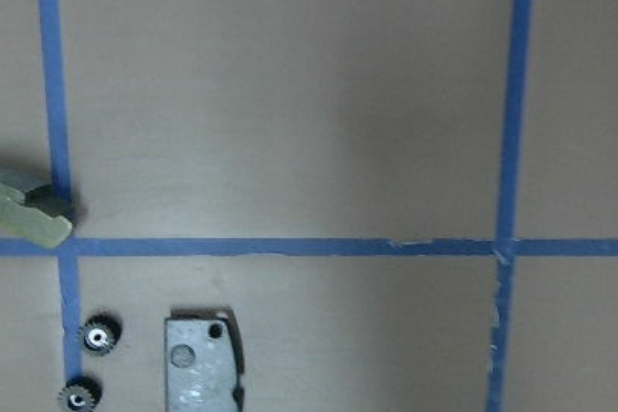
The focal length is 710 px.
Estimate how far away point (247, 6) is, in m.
0.37
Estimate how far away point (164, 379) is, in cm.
41.4
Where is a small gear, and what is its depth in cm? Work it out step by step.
Location: (78, 399)
Opposite edges: (58, 397), (99, 397)
Apparent size = 99 - 58 = 41 px
True size ~ 2.2 cm
Distance = focal length * true size / apparent size = 710 * 2.2 / 41 = 38.1 cm
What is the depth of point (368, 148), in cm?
39.0
